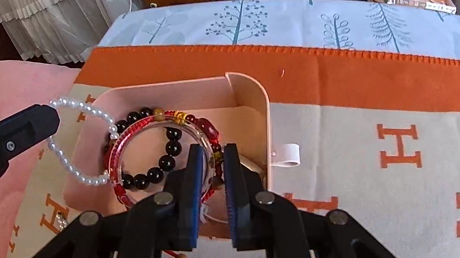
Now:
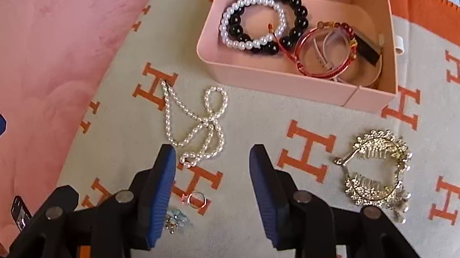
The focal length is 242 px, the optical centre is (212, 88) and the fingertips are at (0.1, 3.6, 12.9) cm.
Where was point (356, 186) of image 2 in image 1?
out of view
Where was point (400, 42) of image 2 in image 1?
[292, 151]
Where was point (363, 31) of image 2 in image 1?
[245, 147]
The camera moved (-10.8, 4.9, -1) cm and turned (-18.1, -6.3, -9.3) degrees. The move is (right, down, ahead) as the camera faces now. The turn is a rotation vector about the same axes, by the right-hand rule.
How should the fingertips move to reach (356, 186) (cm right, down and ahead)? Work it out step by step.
Same point in image 1: out of view, so can't triangulate
Depth by eye ≈ 17.2 cm
Right of the camera ≈ 12.7 cm
Down from the camera ≈ 8.7 cm
From the fingertips = (right, down, depth) − fingertips = (12.7, 8.7, 17.2) − (0.1, 3.6, 12.9) = (12.6, 5.1, 4.3) cm
Is that point where the fingertips would close? no
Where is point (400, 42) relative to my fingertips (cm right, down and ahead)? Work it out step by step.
Same point in image 1: (292, 151)
Lens distortion: too large to triangulate
Depth by eye ≈ 17.9 cm
Right of the camera ≈ 18.2 cm
Down from the camera ≈ -4.5 cm
From the fingertips = (right, down, depth) − fingertips = (18.2, -4.5, 17.9) − (0.1, 3.6, 12.9) = (18.1, -8.1, 5.0) cm
Is that point where the fingertips would close? no
